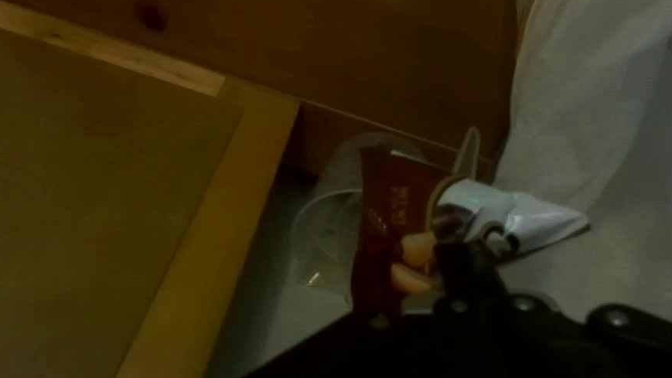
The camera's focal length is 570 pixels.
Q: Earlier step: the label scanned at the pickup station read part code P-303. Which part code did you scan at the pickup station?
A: P-303
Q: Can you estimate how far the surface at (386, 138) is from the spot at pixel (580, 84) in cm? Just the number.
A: 37.8
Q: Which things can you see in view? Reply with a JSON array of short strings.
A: ["brown packet", "white and dark wrapper", "clear plastic container", "wooden panels", "pale sheet-like material", "black gripper"]
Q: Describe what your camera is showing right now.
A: In dim light, a dark gripper is next to a brown packet and a white wrapper, with a clear plastic container behind them between wooden panels and a pale sheet-like material.
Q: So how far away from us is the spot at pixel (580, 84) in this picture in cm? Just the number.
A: 17.3
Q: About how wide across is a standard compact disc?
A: About 12 centimetres
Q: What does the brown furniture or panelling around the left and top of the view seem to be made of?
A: Wood
